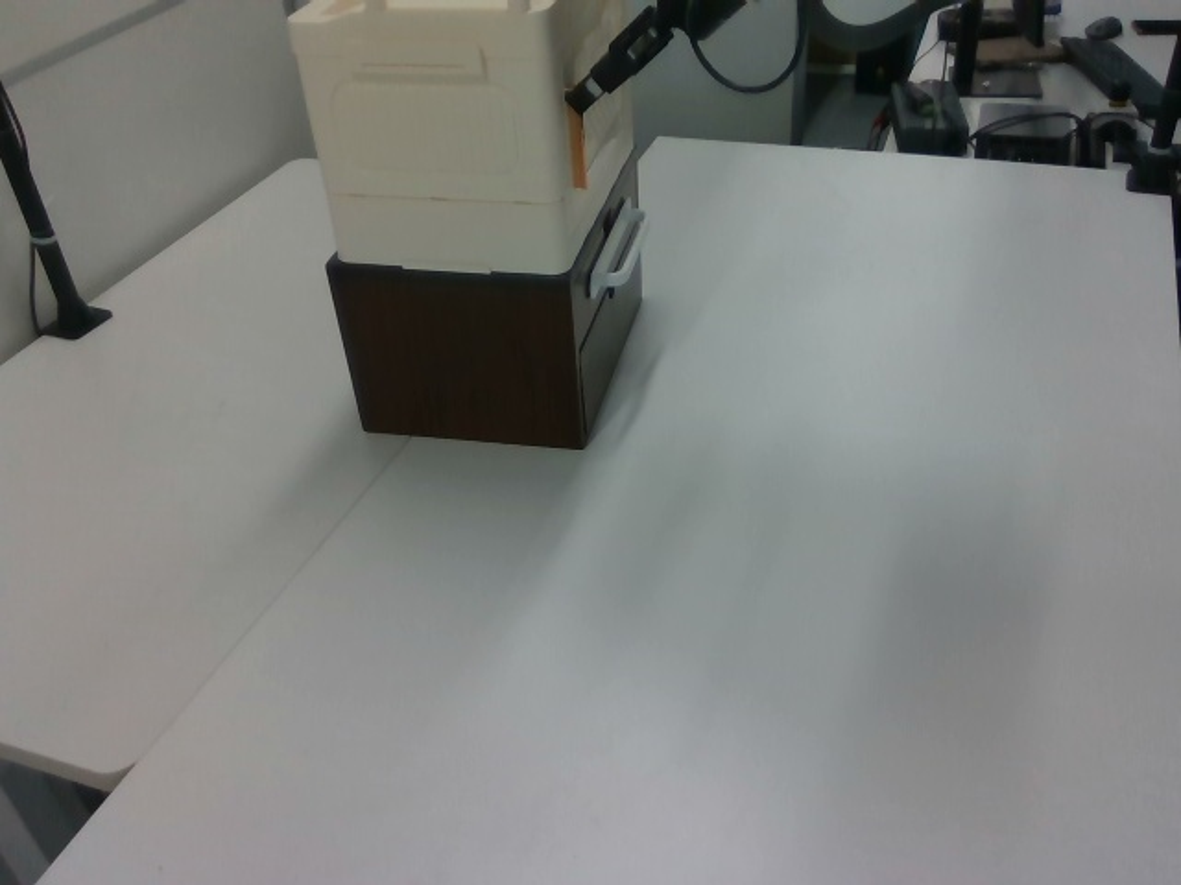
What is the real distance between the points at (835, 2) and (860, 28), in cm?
2.7
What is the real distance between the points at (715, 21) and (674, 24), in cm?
3.5
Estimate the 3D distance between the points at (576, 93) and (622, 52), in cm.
8.6
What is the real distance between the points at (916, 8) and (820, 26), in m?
0.07
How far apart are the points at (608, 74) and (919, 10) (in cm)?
29.0
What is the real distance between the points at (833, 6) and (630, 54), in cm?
19.8
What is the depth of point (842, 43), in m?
0.83
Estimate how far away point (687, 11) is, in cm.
94.0
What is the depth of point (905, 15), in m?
0.81
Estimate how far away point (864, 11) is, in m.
0.80
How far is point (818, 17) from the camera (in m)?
0.82
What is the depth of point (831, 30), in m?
0.83
